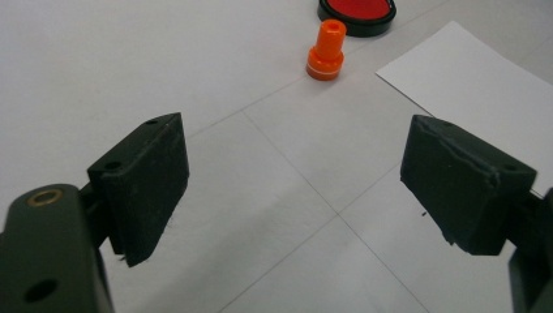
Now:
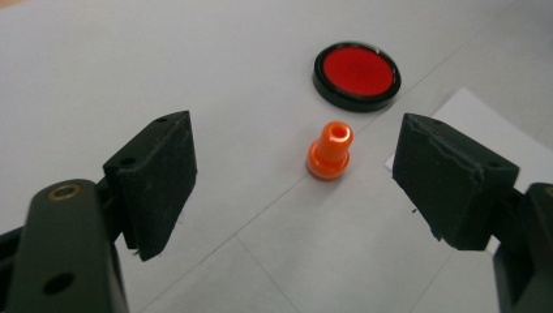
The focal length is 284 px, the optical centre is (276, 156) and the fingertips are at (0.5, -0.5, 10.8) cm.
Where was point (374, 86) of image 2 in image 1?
[372, 12]
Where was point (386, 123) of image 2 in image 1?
[380, 46]
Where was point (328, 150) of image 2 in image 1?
[324, 44]
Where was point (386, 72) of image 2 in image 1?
[383, 1]
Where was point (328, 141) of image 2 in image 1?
[324, 34]
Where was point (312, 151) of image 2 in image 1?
[311, 52]
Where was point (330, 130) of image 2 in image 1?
[326, 26]
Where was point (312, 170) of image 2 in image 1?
[310, 68]
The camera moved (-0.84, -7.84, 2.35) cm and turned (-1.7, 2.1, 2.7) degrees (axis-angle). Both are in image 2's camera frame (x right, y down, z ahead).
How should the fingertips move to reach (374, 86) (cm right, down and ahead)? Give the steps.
In image 1: (372, 12)
Lens distortion: small
With the camera's turn undone = (372, 12) rotated by (1.7, -2.1, -2.7) degrees = (355, -1)
Disparity in y = -1 - 86 = -87 px
Pixels from centre = -1 - 156 = -157 px
Depth = (focal length * move down - pixels from centre * move ahead) / disparity = (284 * (-7.84) - (-157) * 2.35) / (-87) = (-2226.56 - (-368.95)) / (-87) = -1857.61 / (-87) = 21.4 cm
Right of the camera = (x - centre x) * depth / focal length = (374 - 276) * 21.4 / 284 = 7.4 cm
Down from the camera = (y - centre y) * depth / focal length = (86 - 156) * 21.4 / 284 = -5.3 cm
From the fingertips = (right, down, depth) - fingertips = (7.4, -5.3, 21.4) - (0.5, -0.5, 10.8) = (6.9, -4.8, 10.6) cm
Is that point where the fingertips would close? no
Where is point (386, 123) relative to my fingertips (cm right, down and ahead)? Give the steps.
In image 1: (380, 46)
Lens distortion: small
With the camera's turn undone = (380, 46) rotated by (1.7, -2.1, -2.7) degrees = (364, 33)
Disparity in y = 33 - 123 = -90 px
Pixels from centre = 33 - 156 = -123 px
Depth = (focal length * move down - pixels from centre * move ahead) / disparity = (284 * (-7.84) - (-123) * 2.35) / (-90) = (-2226.56 - (-289.05)) / (-90) = -1937.51 / (-90) = 21.5 cm
Right of the camera = (x - centre x) * depth / focal length = (386 - 276) * 21.5 / 284 = 8.3 cm
Down from the camera = (y - centre y) * depth / focal length = (123 - 156) * 21.5 / 284 = -2.5 cm
From the fingertips = (right, down, depth) - fingertips = (8.3, -2.5, 21.5) - (0.5, -0.5, 10.8) = (7.8, -2.0, 10.7) cm
Is that point where the fingertips would close? no
